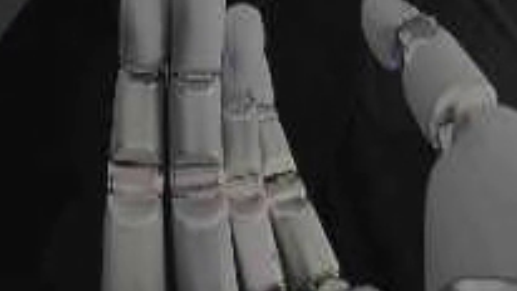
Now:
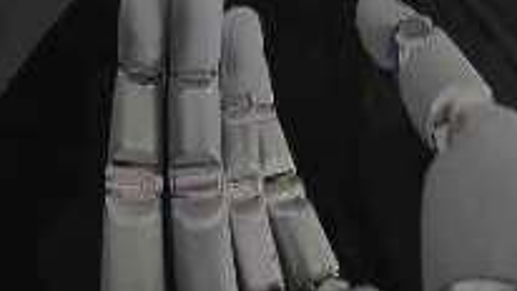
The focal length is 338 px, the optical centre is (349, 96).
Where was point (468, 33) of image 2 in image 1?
[467, 11]
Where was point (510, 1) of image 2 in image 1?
out of view
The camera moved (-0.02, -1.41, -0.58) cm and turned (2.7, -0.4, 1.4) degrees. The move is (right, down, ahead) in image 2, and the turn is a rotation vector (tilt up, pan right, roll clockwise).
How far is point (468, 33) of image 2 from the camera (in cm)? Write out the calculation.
Match in image 1: (467, 11)
Lens distortion: too large to triangulate
Depth by eye: about 100.0 cm
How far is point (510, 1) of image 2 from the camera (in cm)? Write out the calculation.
Match in image 1: out of view, so can't triangulate
Depth by eye: about 120.6 cm
